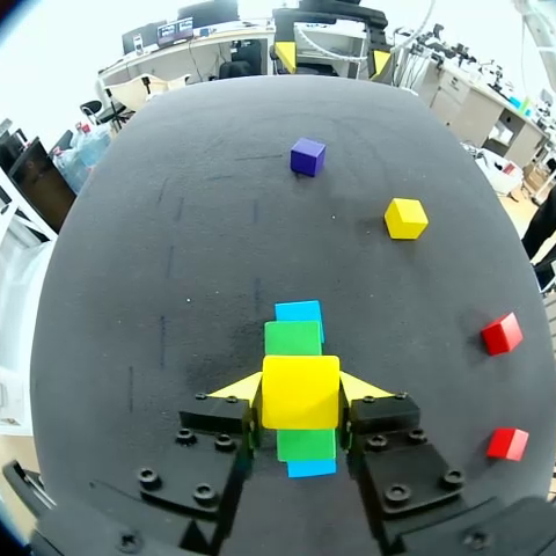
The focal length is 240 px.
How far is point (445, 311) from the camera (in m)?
0.204
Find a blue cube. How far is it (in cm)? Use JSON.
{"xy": [297, 309], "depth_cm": 16.5}
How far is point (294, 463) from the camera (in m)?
0.121
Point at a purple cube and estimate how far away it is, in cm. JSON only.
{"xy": [307, 153], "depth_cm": 23.6}
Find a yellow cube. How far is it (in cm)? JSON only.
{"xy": [300, 382], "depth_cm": 8.9}
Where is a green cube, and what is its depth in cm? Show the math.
Location: (286, 336)
Opposite edges: (265, 338), (320, 338)
Size in pixels = 320 - 265 = 55 px
Physical size ~ 2.9 cm
Depth = focal length * physical size / size in pixels = 240 * 2.9 / 55 = 12.7 cm
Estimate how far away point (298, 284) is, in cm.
20.7
